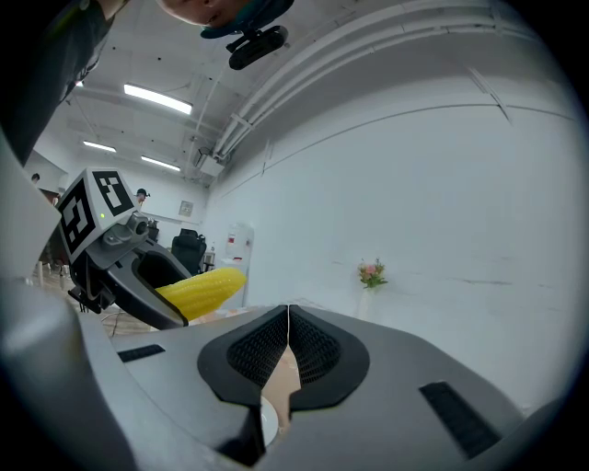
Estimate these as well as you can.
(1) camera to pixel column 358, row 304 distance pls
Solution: approx. 71.0 centimeters
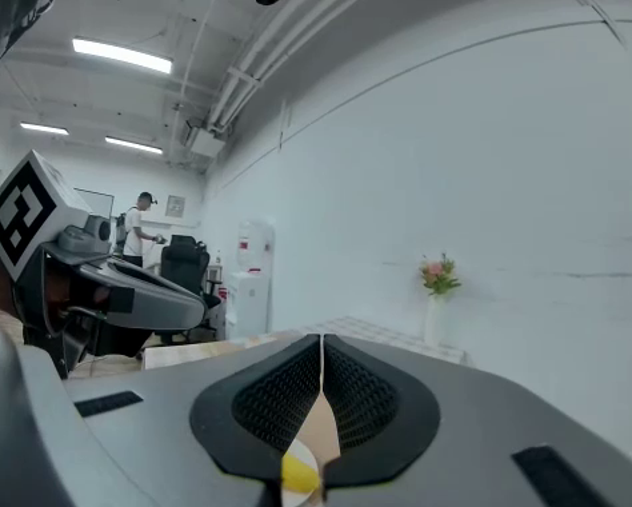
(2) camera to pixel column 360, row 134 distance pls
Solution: approx. 104.9 centimeters
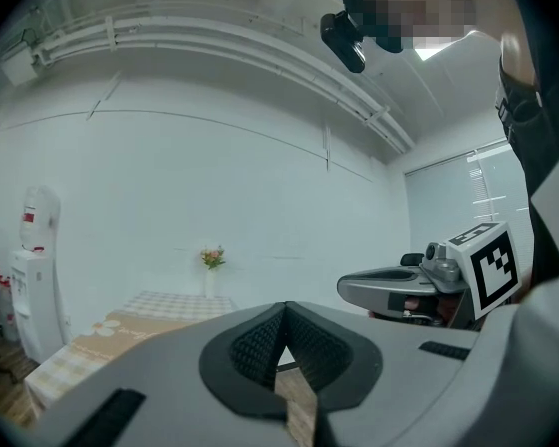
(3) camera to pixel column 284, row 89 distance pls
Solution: approx. 154.9 centimeters
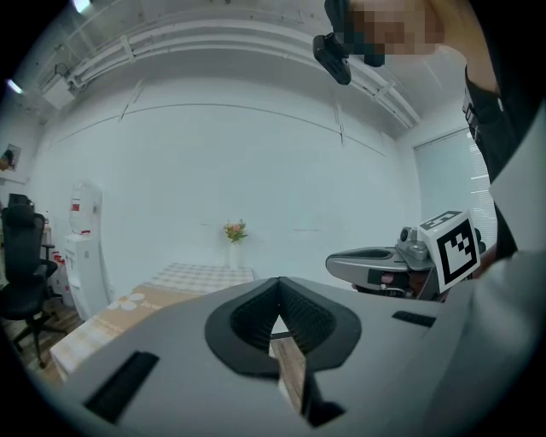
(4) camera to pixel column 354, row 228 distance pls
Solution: approx. 121.4 centimeters
